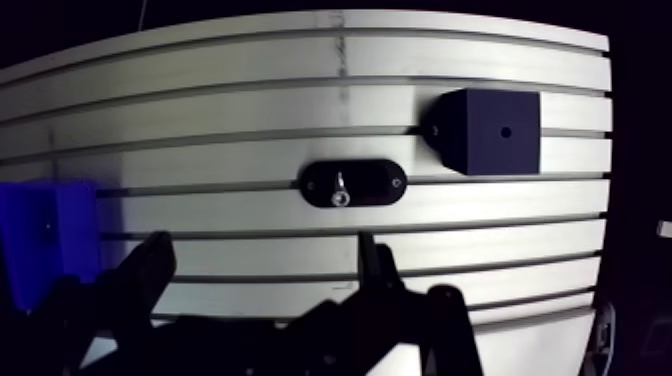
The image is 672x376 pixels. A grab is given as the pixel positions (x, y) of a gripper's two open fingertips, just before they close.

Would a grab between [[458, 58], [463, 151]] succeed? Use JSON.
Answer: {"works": false, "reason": "finger_hits_object"}

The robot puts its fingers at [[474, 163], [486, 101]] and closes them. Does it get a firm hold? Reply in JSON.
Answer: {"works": false, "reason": "too_narrow"}

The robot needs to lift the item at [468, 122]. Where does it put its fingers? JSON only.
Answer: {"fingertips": [[482, 83], [483, 179]]}

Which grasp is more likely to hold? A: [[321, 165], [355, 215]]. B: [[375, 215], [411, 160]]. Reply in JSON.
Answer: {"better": "A", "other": "blocked"}

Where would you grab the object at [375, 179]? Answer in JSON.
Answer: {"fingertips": [[378, 153], [379, 211]]}

